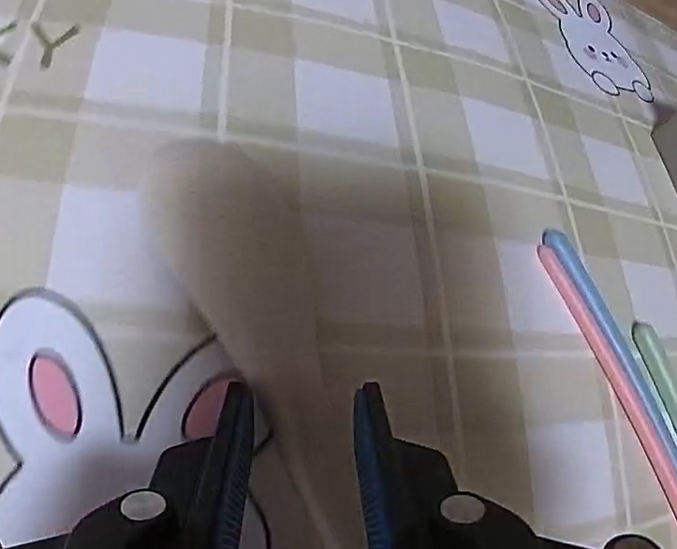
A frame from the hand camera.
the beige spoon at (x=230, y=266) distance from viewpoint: 146 mm
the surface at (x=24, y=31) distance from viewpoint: 151 mm
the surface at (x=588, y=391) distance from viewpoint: 175 mm
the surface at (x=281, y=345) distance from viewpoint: 142 mm
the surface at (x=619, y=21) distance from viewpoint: 319 mm
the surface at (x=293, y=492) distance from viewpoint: 128 mm
